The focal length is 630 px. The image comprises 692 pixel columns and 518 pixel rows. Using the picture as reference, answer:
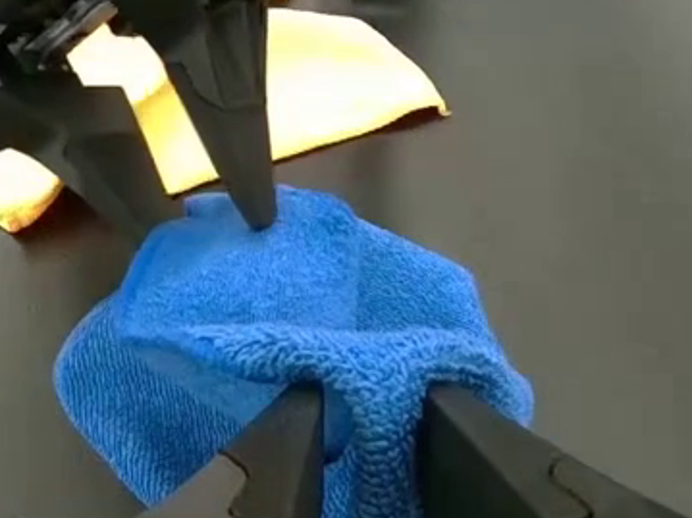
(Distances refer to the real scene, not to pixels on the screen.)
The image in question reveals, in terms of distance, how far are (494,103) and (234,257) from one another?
0.188 meters

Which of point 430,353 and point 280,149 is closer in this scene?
point 430,353

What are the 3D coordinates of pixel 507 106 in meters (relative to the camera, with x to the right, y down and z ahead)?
(0.076, -0.072, 0.308)

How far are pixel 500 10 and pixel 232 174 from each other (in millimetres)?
256

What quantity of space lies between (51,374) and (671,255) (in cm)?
23.4

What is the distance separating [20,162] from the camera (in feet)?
0.958

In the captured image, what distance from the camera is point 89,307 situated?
247 millimetres

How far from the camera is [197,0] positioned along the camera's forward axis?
0.166 meters

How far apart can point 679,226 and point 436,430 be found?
0.196m

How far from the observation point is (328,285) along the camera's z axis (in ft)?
0.507

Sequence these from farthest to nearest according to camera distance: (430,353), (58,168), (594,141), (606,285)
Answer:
1. (594,141)
2. (606,285)
3. (58,168)
4. (430,353)

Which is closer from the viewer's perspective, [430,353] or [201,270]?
[430,353]

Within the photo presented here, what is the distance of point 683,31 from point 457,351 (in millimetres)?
303

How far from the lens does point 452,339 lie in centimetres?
10.8

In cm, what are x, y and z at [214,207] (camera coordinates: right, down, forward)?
(-4.3, -1.7, 19.9)

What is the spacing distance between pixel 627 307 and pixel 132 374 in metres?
0.166

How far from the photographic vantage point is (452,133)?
0.976 feet

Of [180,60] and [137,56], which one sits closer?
[180,60]

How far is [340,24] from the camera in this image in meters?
0.352

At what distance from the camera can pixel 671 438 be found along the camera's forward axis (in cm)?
18.7

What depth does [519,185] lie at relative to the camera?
0.269 meters

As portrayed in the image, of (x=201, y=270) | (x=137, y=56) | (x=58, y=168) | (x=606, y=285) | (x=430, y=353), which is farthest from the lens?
(x=137, y=56)

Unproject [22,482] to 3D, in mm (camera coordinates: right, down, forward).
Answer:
(-108, 75, 196)
